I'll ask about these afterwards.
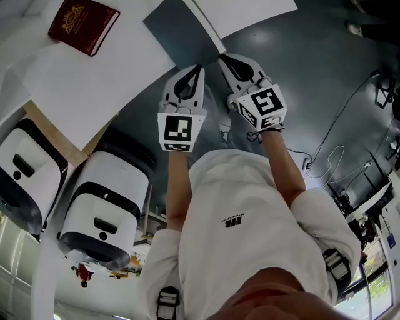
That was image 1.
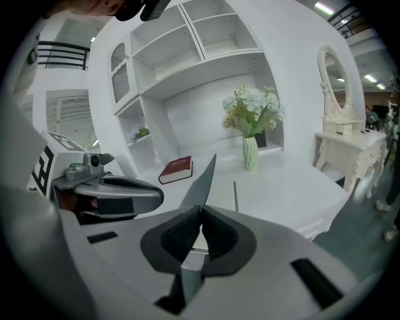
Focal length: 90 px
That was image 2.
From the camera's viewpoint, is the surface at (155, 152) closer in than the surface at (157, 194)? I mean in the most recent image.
No
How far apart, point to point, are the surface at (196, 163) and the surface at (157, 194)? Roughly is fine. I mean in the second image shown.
Approx. 47 cm
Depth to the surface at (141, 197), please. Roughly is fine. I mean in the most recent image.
Approx. 9 cm
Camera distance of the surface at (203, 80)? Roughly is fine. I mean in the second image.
Approx. 50 cm
